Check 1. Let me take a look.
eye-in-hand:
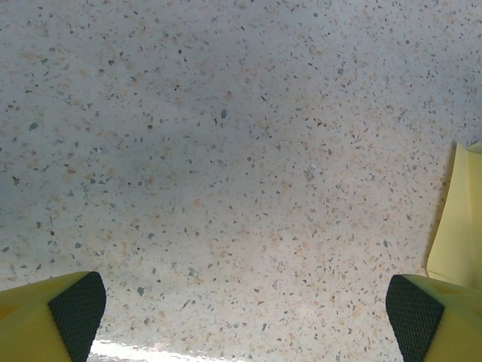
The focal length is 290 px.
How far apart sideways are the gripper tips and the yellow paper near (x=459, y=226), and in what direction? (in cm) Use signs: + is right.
15.9
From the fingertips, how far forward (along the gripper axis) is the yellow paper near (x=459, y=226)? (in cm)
11.1
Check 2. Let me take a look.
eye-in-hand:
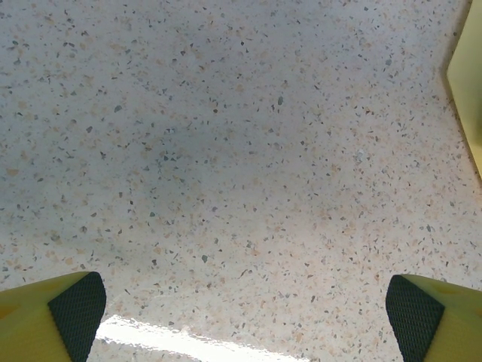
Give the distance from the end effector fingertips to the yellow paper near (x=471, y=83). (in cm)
23.2
